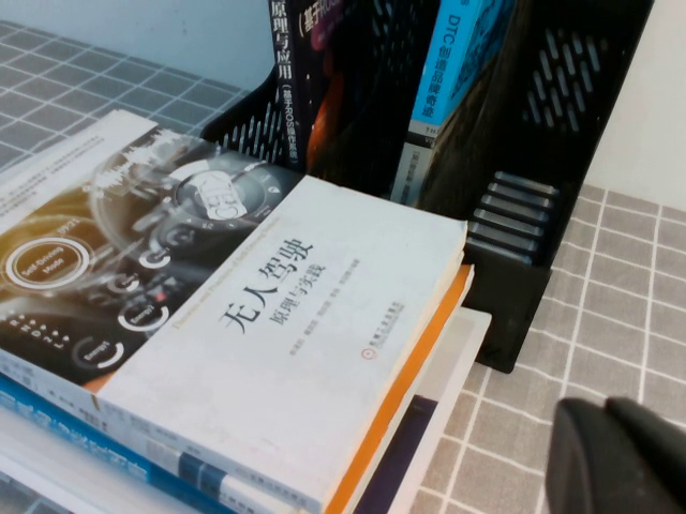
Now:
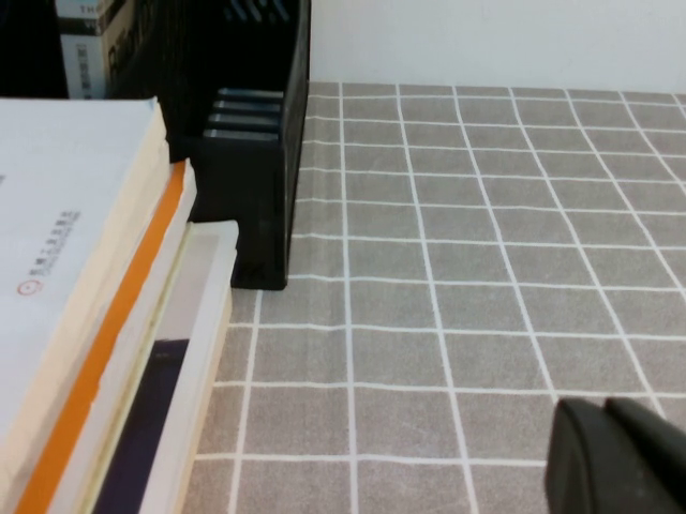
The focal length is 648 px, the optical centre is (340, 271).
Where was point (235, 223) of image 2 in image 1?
[490, 316]
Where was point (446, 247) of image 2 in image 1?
[663, 381]
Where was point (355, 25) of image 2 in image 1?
[637, 146]
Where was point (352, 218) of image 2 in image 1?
[583, 327]
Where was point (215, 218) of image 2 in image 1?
[475, 307]
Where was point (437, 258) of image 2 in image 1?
[652, 389]
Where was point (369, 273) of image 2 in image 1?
[586, 383]
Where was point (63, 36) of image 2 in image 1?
[406, 144]
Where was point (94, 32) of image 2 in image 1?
[429, 146]
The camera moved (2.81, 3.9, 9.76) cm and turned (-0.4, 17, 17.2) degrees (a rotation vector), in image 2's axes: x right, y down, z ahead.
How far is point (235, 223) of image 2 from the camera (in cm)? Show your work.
Match in image 1: (490, 316)
Lens distortion: small
Corrected for the turn = (490, 316) rotated by (0.4, -17, -17.2) degrees = (304, 294)
Shift in y = 294 - 223 = 71 px
Pixels from centre = 294 - 271 = 23 px
Depth = (focal length * move down - pixels from centre * move ahead) / shift = (648 * 3.9 - 23 * 9.76) / 71 = (2527.2 - 224.48) / 71 = 2302.72 / 71 = 32.4 cm
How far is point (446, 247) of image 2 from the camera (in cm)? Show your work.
Match in image 1: (663, 381)
Lens distortion: small
Corrected for the turn = (663, 381) rotated by (0.4, -17, -17.2) degrees = (466, 302)
Shift in y = 302 - 247 = 55 px
Pixels from centre = 302 - 271 = 31 px
Depth = (focal length * move down - pixels from centre * move ahead) / shift = (648 * 3.9 - 31 * 9.76) / 55 = (2527.2 - 302.56) / 55 = 2224.64 / 55 = 40.4 cm
